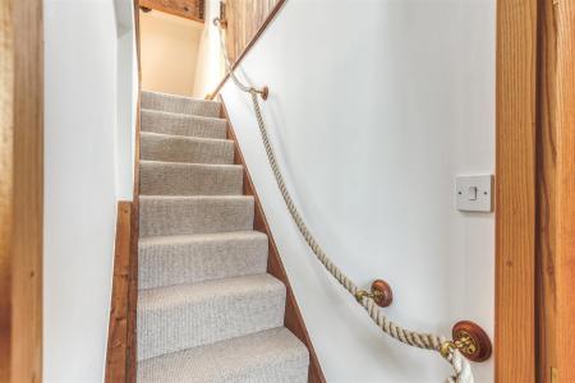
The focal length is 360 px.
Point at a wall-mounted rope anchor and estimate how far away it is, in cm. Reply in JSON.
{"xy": [468, 342], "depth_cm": 81.2}
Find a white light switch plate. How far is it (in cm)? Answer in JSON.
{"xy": [474, 193], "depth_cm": 81.0}
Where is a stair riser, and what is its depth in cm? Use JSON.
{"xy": [208, 321], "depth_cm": 147.1}
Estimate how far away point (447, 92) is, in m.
0.88
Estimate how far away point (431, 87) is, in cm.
92.7
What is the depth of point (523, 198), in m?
0.71
